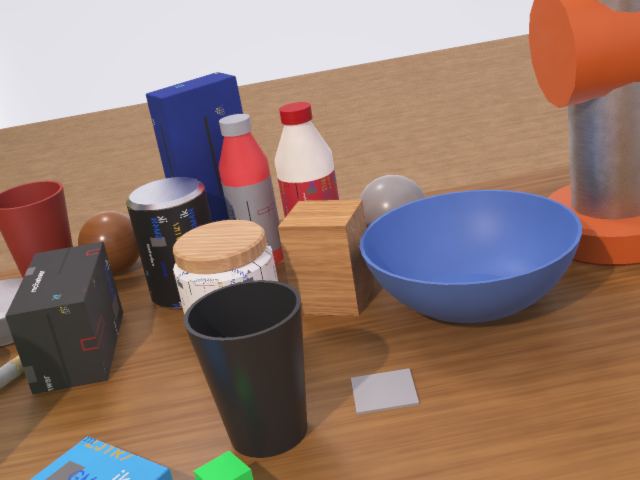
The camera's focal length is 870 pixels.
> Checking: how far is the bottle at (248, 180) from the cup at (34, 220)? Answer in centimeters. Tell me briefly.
Just about 22.0 centimeters.
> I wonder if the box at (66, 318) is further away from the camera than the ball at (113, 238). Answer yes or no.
no
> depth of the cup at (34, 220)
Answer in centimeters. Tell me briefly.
Close to 87.0 centimeters.
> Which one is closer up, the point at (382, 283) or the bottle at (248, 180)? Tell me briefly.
The point at (382, 283), I think.
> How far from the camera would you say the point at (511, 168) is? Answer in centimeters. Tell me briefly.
Looks like 336.1 centimeters.
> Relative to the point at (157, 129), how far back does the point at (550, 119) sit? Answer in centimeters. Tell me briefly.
Approximately 294.3 centimeters.
